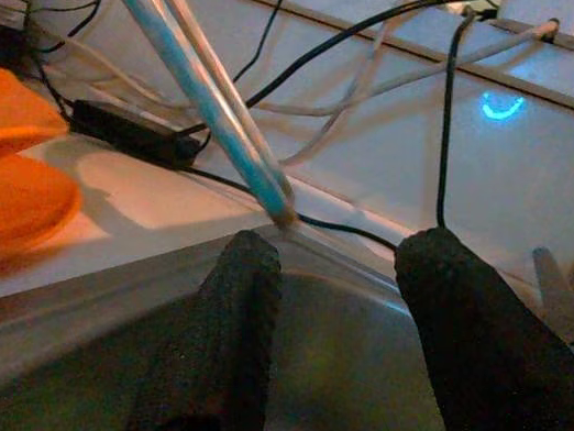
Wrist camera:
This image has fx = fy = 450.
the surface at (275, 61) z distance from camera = 18.0 in
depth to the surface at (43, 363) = 6.8 in
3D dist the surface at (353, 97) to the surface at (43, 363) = 13.0 in
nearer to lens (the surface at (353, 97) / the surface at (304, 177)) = the surface at (353, 97)
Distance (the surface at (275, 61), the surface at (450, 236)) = 15.7 in
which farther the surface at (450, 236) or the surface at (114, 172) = the surface at (114, 172)
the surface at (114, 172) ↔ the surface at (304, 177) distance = 7.4 in
